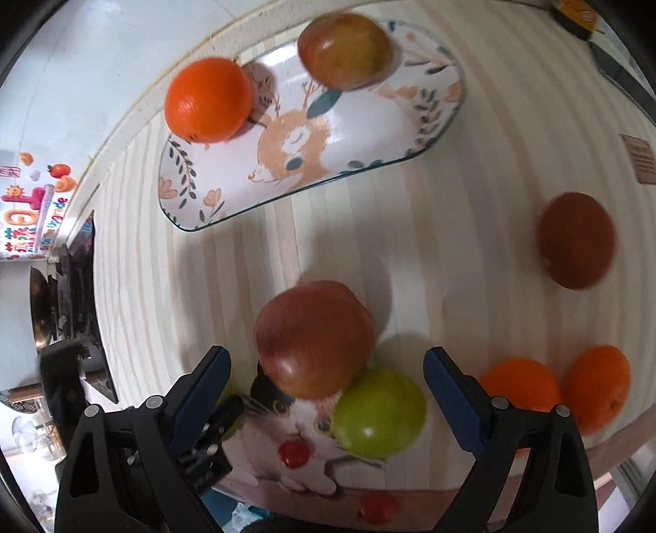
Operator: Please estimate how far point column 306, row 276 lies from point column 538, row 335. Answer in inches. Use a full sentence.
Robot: A straight line from point column 306, row 276 to point column 538, row 335 would be 6.6 inches long.
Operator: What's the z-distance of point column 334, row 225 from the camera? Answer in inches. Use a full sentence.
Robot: The photo places point column 334, row 225 at a depth of 6.7 inches.
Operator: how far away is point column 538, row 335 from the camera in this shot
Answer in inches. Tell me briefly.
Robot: Point column 538, row 335 is at a depth of 4.8 inches.
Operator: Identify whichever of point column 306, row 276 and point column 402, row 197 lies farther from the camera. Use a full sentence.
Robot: Of the two, point column 306, row 276 and point column 402, row 197, the farther is point column 306, row 276.
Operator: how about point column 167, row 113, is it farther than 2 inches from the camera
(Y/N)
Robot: Y
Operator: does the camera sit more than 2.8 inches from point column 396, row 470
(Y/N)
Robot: Y
